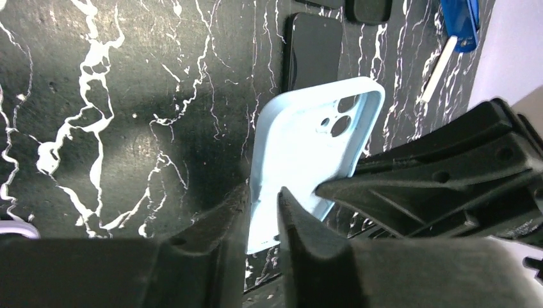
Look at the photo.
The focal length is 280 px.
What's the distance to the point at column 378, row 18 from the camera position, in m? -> 0.332
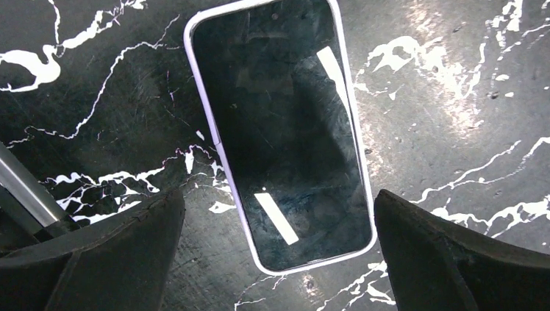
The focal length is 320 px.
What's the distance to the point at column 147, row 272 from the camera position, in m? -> 0.112
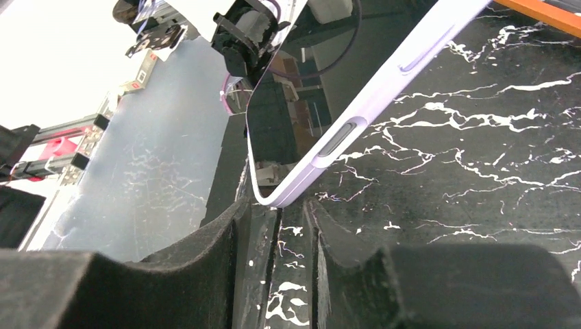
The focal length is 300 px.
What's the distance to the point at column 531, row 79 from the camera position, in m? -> 0.325
